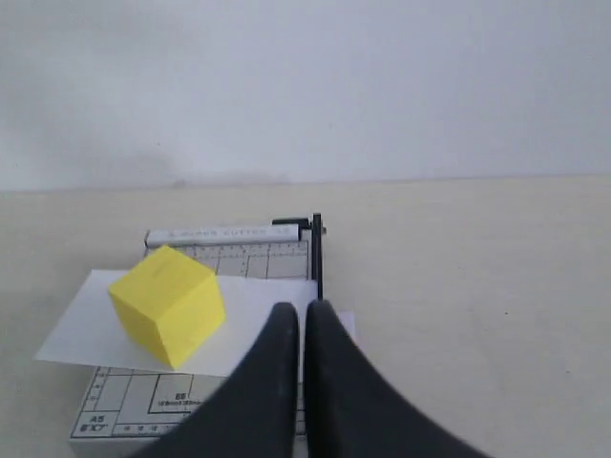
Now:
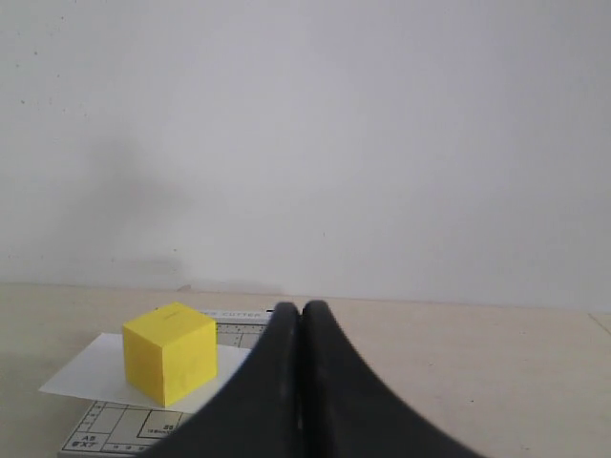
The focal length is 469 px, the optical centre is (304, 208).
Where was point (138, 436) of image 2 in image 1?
[149, 412]
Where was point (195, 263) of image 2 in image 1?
[184, 160]
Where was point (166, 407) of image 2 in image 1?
[175, 370]
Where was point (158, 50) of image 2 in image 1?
out of view
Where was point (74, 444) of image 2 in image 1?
[83, 428]
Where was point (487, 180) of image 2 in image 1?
[536, 31]
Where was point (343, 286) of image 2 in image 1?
[355, 171]
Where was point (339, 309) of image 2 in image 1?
[353, 199]
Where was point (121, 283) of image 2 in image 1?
[108, 186]
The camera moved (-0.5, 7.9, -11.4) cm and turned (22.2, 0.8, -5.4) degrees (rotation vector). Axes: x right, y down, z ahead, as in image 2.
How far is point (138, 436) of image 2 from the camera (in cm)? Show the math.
Match in image 1: (149, 412)
Lens distortion: small
With the camera's turn undone = (149, 412) rotated by (-22.2, -0.8, 5.4) degrees = (58, 667)
Disparity in y = 667 - 436 = 231 px
Pixels from centre = 667 - 208 = 459 px
Depth = (focal length * move down - pixels from centre * move ahead) / disparity = (469 * 7.9 - 459 * (-11.4)) / 231 = (3705.1 - (-5232.6)) / 231 = 8937.7 / 231 = 38.7 cm
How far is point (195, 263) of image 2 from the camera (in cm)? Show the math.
Match in image 1: (184, 160)
Lens distortion: small
With the camera's turn undone = (184, 160) rotated by (-22.2, -0.8, 5.4) degrees = (169, 333)
Disparity in y = 333 - 263 = 70 px
Pixels from centre = 333 - 208 = 125 px
Depth = (focal length * move down - pixels from centre * move ahead) / disparity = (469 * 7.9 - 125 * (-11.4)) / 70 = (3705.1 - (-1425)) / 70 = 5130.1 / 70 = 73.3 cm
